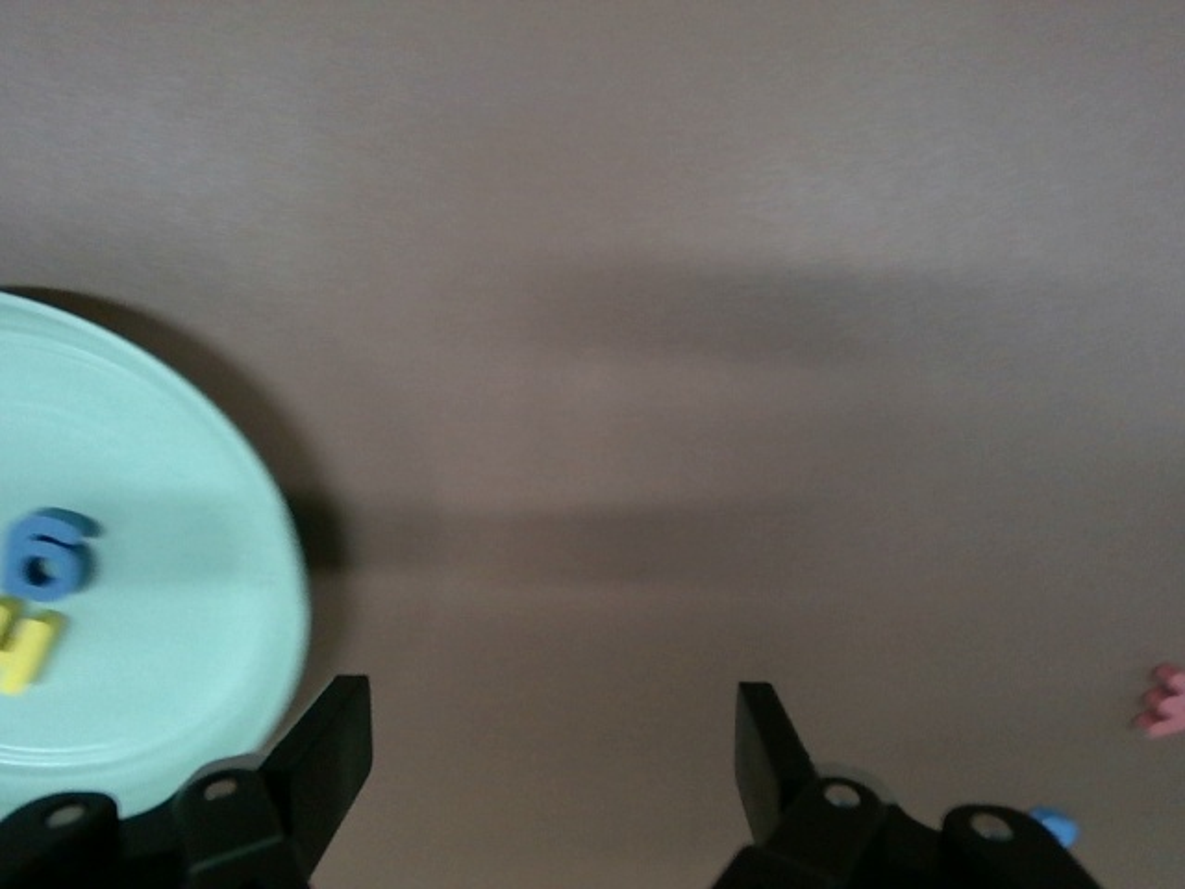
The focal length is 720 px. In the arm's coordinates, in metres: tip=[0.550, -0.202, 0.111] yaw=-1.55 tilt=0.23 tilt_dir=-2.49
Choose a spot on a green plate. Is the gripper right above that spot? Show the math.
Green plate: pixel (171, 675)
Where the gripper would land: (529, 534)
Offset right in the image ≈ -0.137 m
Offset up in the image ≈ -0.045 m
Image right, in the arm's axes = (cos(yaw), sin(yaw)) = (cos(-1.55), sin(-1.55)) = (0.021, -1.000)
Image up, in the arm's axes = (-sin(yaw), cos(yaw)) = (1.000, 0.021)
Move = offset right · image right + offset up · image up = -0.137 · (0.021, -1.000) + (-0.045) · (1.000, 0.021) = (-0.048, 0.136) m
Goal = tip + move = (0.550, -0.202) + (-0.048, 0.136) = (0.502, -0.066) m
Length of the move = √((-0.048)² + 0.136²) = 0.144 m
Lined up (within 0.02 m)? 0.144 ≥ 0.02, so no
